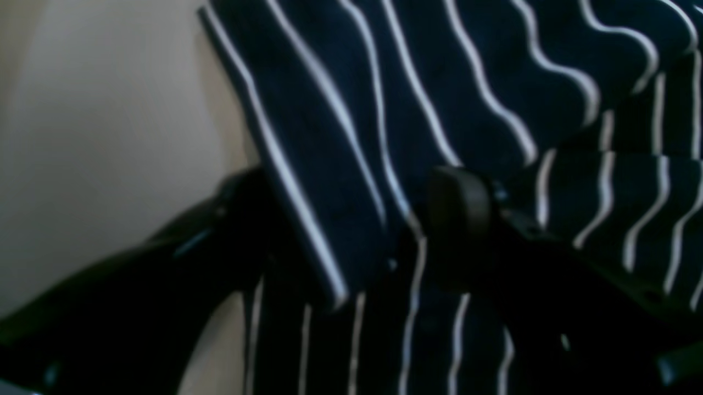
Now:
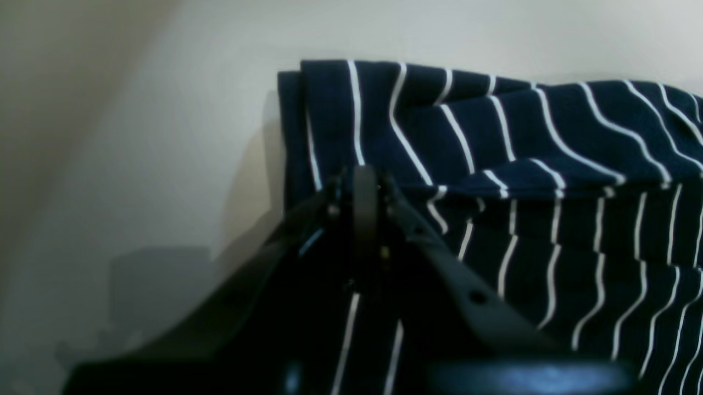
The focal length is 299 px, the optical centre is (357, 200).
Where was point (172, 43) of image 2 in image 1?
out of view
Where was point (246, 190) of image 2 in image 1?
[174, 89]
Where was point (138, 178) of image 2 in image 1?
[67, 88]
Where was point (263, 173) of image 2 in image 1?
[189, 67]
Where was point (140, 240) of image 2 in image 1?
[80, 152]
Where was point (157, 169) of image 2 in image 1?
[83, 76]
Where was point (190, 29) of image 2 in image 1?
out of view
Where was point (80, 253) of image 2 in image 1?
[29, 170]
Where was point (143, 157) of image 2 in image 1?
[68, 64]
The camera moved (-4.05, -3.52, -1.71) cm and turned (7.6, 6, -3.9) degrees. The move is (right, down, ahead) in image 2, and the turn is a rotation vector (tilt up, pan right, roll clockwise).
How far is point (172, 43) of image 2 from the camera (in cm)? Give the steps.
In image 1: out of view, so can't triangulate
Depth ≈ 15.3 cm
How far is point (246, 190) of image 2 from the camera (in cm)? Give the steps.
In image 1: (174, 89)
Lens distortion: small
Without the rotation = (174, 89) rotated by (-7.6, -6, 3.9) degrees = (144, 113)
Shift in x = 144 - 246 = -102 px
Pixels from centre = 144 - 357 = -213 px
Depth = (focal length · move right - pixels from centre · move ahead) / shift = (299 · (-4.05) - (-213) · (-1.71)) / (-102) = (-1210.95 - 364.23) / (-102) = -1575.18 / (-102) = 15.4 cm
